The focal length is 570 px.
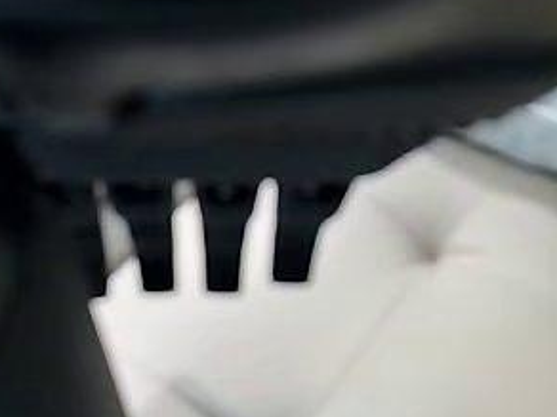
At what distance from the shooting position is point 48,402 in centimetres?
6.0

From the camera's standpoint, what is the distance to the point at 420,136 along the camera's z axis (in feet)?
0.23

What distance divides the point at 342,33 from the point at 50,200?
3.5 centimetres

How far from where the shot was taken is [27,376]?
0.06m

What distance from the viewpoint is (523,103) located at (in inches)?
2.58

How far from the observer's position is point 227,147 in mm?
66

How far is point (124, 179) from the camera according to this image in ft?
0.23

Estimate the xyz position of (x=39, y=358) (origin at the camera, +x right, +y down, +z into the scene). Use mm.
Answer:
(-26, 16, 59)

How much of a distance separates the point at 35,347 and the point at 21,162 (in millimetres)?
20

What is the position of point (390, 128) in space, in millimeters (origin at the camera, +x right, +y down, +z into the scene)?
(12, -8, 66)

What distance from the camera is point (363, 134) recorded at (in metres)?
0.07

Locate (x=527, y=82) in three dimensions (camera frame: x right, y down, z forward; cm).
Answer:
(2.4, -1.2, 6.2)

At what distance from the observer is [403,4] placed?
54 mm

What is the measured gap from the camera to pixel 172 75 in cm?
5.4

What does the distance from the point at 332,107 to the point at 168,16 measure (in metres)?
0.02

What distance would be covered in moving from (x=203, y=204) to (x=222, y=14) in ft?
0.18

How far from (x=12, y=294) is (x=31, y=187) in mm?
12
